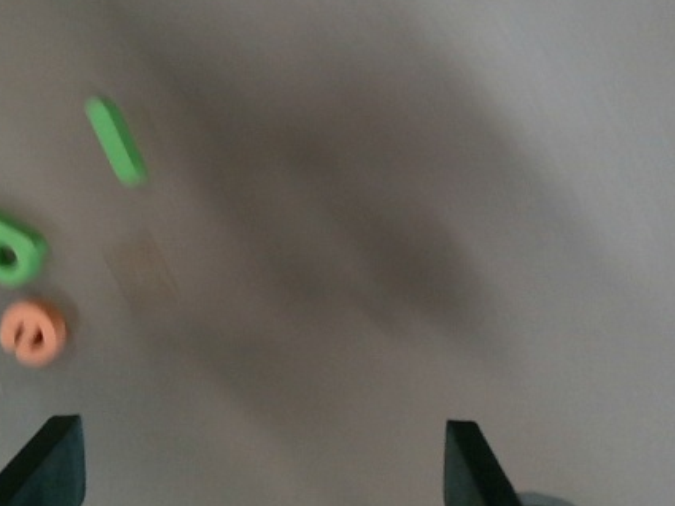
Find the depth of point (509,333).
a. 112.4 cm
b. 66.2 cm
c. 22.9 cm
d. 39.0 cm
c.
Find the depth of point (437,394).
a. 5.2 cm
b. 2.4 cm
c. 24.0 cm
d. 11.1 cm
c.
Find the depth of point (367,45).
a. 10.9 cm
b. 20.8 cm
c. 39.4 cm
b.
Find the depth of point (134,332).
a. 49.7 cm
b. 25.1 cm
b.
